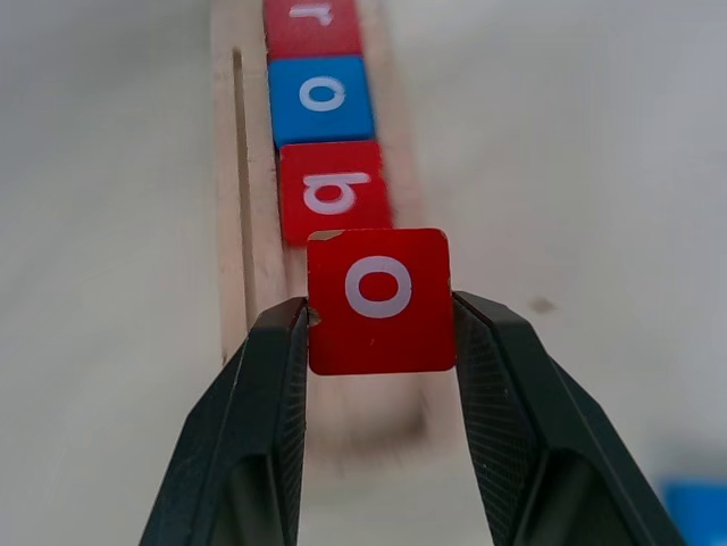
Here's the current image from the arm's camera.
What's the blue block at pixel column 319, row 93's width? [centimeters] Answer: Looks like 2.9 centimeters.
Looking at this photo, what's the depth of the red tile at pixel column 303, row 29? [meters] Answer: Depth: 0.141 meters.
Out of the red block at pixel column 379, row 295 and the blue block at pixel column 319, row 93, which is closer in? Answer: Going with the red block.
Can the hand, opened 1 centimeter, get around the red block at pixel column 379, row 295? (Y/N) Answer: N
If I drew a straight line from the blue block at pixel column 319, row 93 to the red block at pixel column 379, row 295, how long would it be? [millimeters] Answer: 71 millimeters or so.
